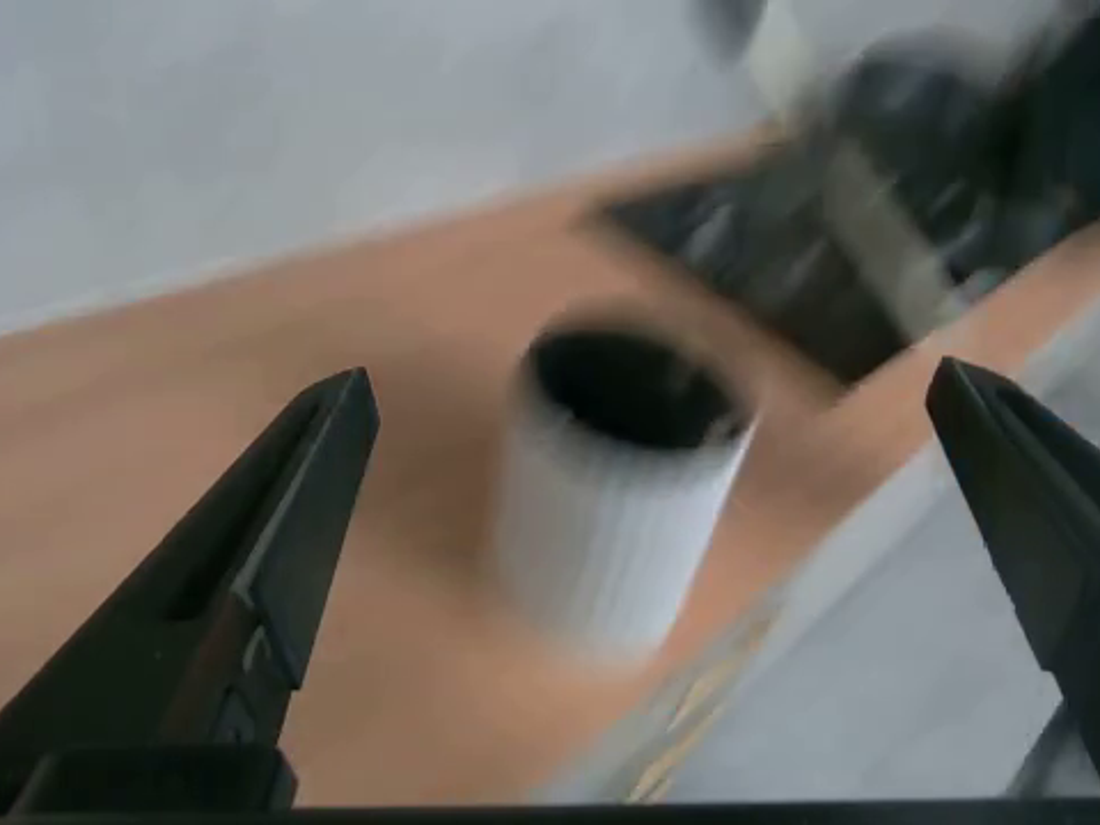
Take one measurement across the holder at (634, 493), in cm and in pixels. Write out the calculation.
Real size: about 13.4 cm
Opposite edges: (504, 440), (714, 527)
Size in pixels = sqrt((714 - 504)^2 + (527 - 440)^2) = 227 px
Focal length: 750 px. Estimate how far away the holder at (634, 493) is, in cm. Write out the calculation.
Depth = focal length * real size / size in pixels = 750 * 13.4 / 227 = 44.3 cm
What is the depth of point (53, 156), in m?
0.607
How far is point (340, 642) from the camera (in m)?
0.511
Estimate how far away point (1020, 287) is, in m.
1.011
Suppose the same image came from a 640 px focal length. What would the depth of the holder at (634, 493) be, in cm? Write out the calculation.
Depth = focal length * real size / size in pixels = 640 * 13.4 / 227 = 37.8 cm
